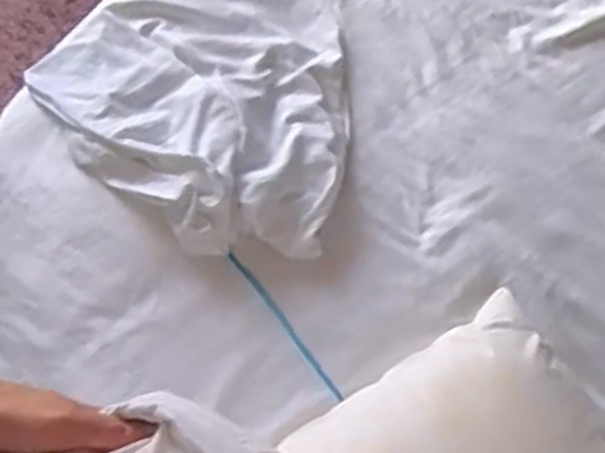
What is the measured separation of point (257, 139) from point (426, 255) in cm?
24.3

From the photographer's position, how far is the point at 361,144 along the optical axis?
3.649ft

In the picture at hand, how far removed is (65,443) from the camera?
456mm

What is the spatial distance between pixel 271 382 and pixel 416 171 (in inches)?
13.30

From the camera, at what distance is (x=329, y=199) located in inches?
40.74

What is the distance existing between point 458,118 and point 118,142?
1.426ft

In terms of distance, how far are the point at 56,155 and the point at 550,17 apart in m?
0.700

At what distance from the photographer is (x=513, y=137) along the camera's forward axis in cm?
113.5

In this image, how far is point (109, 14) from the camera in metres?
1.173

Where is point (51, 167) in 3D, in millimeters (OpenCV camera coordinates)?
(-305, -70, 1046)

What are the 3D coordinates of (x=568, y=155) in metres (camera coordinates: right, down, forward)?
(0.334, -0.087, 1.135)

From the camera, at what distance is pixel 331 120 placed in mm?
1091

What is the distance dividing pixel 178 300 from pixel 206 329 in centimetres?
5.5

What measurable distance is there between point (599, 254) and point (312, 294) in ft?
1.162

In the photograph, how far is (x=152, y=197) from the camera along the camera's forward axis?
100.4 cm

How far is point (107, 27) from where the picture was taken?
3.759 ft

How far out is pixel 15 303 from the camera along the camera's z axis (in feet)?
3.252

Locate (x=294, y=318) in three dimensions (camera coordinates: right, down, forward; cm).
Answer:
(-1.1, 10.7, 99.2)
